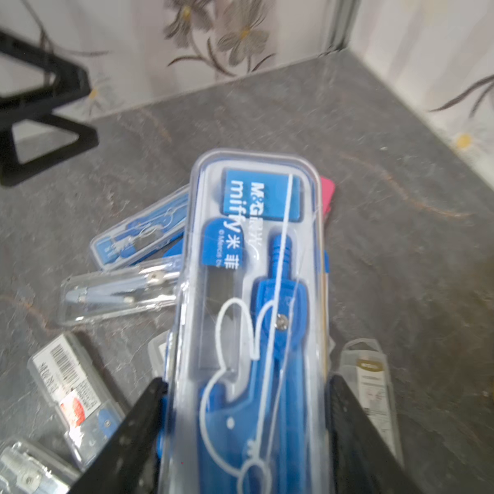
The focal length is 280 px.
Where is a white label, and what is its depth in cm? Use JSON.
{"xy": [62, 374], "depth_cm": 25.6}
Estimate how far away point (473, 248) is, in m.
0.348
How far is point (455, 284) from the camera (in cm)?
32.4
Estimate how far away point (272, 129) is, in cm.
45.4
